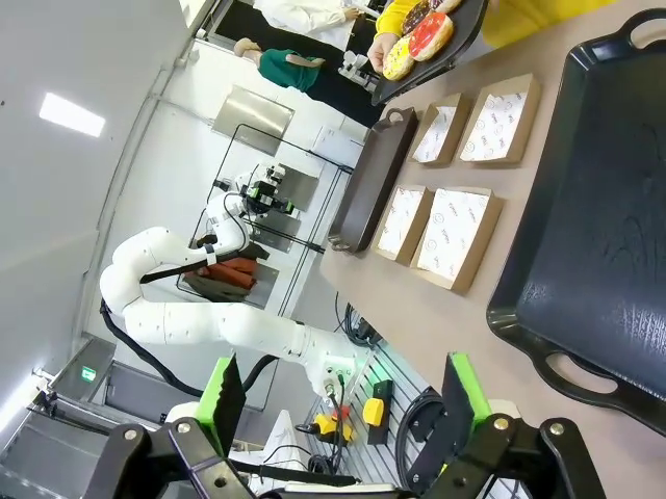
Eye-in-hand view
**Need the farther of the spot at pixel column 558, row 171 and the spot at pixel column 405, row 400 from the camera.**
the spot at pixel column 405, row 400

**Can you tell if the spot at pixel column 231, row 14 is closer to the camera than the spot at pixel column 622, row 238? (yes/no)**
no

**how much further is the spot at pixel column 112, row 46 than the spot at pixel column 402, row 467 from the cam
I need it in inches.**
60.2 inches

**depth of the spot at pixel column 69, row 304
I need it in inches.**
125.4 inches

